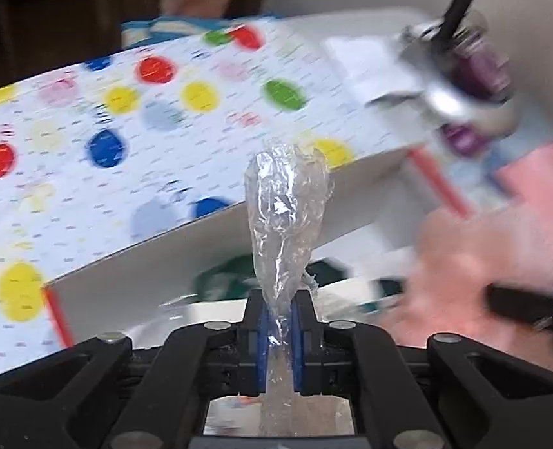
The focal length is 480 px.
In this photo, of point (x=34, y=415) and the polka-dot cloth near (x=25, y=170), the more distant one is the polka-dot cloth near (x=25, y=170).
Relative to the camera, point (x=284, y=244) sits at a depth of one hundred thirty-eight millimetres.
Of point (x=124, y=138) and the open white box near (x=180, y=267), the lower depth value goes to the open white box near (x=180, y=267).
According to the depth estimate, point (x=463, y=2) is five hundred seven millimetres from the camera.
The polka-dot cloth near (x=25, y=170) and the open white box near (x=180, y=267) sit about two hundred five millimetres from each other.
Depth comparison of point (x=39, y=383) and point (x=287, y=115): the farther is point (x=287, y=115).
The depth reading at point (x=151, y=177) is four hundred twenty-one millimetres.
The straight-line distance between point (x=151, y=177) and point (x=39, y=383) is three hundred sixty millimetres.
